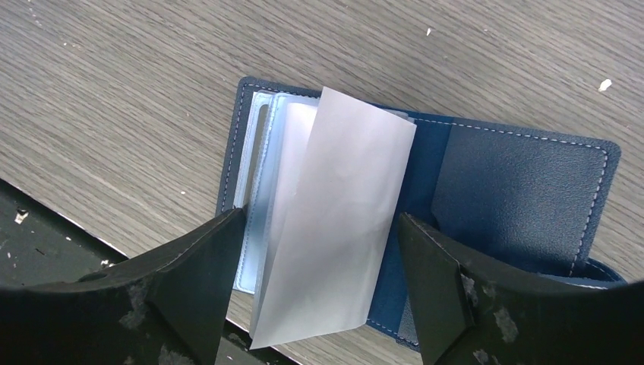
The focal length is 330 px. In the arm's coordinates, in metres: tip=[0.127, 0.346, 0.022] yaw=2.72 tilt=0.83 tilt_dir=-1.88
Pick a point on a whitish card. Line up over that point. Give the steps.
Whitish card: pixel (342, 229)
Where the gripper would land: (317, 220)
Offset right in the image ≈ 0.013 m
Offset up in the image ≈ 0.000 m
Image right, in the arm's axes = (cos(yaw), sin(yaw)) = (cos(2.72), sin(2.72)) = (-0.912, 0.409)
Image up, in the arm's axes = (-sin(yaw), cos(yaw)) = (-0.409, -0.912)
Move = offset right × image right + offset up × image up = 0.013 × (-0.912, 0.409) + 0.000 × (-0.409, -0.912) = (-0.012, 0.005) m
Target = tip + move = (0.127, 0.346) + (-0.012, 0.005) = (0.115, 0.351) m
Length of the move = √((-0.012)² + 0.005²) = 0.013 m
Lined up before moving (within 0.02 m)? 0.013 < 0.02, so yes
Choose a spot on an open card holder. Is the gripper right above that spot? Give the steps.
Open card holder: pixel (516, 191)
Where the gripper would land: (317, 220)
Offset right in the image ≈ 0.080 m
Offset up in the image ≈ 0.015 m
Image right, in the arm's axes = (cos(yaw), sin(yaw)) = (cos(2.72), sin(2.72)) = (-0.912, 0.409)
Image up, in the arm's axes = (-sin(yaw), cos(yaw)) = (-0.409, -0.912)
Move = offset right × image right + offset up × image up = 0.080 × (-0.912, 0.409) + 0.015 × (-0.409, -0.912) = (-0.079, 0.019) m
Target = tip + move = (0.127, 0.346) + (-0.079, 0.019) = (0.048, 0.365) m
Length of the move = √((-0.079)² + 0.019²) = 0.081 m
Lined up (within 0.02 m)? 0.081 ≥ 0.02, so no
